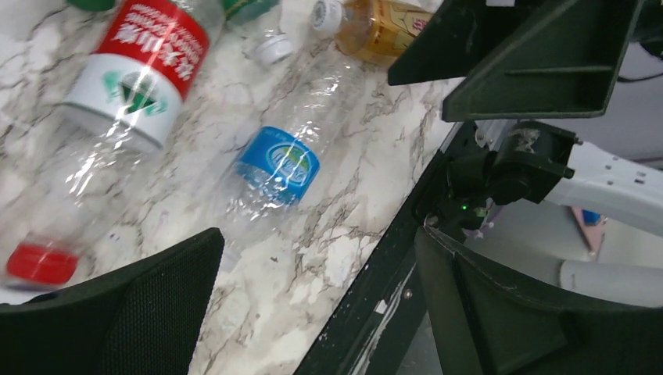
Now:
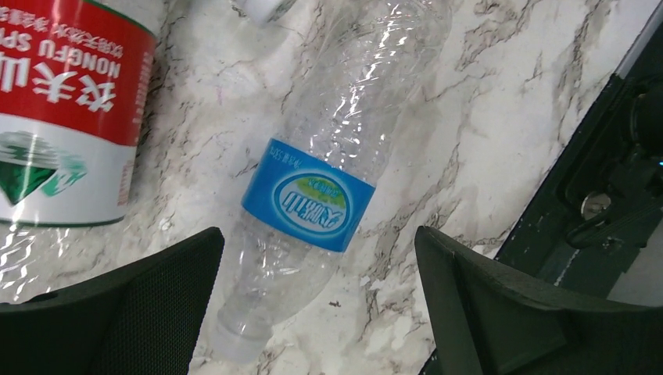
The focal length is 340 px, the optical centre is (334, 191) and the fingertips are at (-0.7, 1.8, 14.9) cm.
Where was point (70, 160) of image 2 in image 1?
[163, 99]
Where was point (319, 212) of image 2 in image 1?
[293, 169]
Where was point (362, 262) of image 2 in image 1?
[295, 232]
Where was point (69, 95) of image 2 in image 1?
[173, 64]
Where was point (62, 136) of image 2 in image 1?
[164, 84]
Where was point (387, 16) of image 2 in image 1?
[332, 79]
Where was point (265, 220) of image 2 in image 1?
[260, 166]
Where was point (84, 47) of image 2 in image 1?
[189, 43]
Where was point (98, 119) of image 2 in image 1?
[180, 82]
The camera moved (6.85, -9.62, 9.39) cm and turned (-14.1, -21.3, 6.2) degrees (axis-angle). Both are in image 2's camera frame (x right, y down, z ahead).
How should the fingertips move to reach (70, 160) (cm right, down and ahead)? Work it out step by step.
Match in image 1: (163, 99)
Lens distortion: small
Corrected for the turn = (163, 99) rotated by (14.1, 21.3, -6.2) degrees = (281, 30)
Disparity in x = 281 − 70 = 211 px
Pixels from centre = 281 − 334 = -53 px
Depth = (focal length × move right − pixels from centre × move ahead) / disparity = (340 × 6.85 − (-53) × 9.39) / 211 = (2329 − (-497.67)) / 211 = 2826.67 / 211 = 13.4 cm
Right of the camera = (x − centre x) × depth / focal length = (70 − 334) × 13.4 / 340 = -10.4 cm
Down from the camera = (y − centre y) × depth / focal length = (160 − 191) × 13.4 / 340 = -1.2 cm
From the fingertips = (right, down, depth) − fingertips = (-10.4, -1.2, 13.4) − (-0.7, 1.8, 14.9) = (-9.7, -3.0, -1.5) cm
Between the fingers? no
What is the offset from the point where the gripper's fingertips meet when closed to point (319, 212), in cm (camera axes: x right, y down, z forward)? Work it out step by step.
Match in image 1: (293, 169)
Lens distortion: small
Corrected for the turn = (293, 169) rotated by (14.1, 21.3, -6.2) degrees = (416, 77)
Disparity in y = 77 − 212 = -135 px
Pixels from centre = 77 − 191 = -114 px
Depth = (focal length × move down − pixels from centre × move ahead) / disparity = (340 × (-9.62) − (-114) × 9.39) / (-135) = (-3270.8 − (-1070.46)) / (-135) = -2200.34 / (-135) = 16.3 cm
Right of the camera = (x − centre x) × depth / focal length = (319 − 334) × 16.3 / 340 = -0.7 cm
Down from the camera = (y − centre y) × depth / focal length = (212 − 191) × 16.3 / 340 = 1.0 cm
From the fingertips = (right, down, depth) − fingertips = (-0.7, 1.0, 16.3) − (-0.7, 1.8, 14.9) = (0.0, -0.8, 1.4) cm
Between the fingers? no
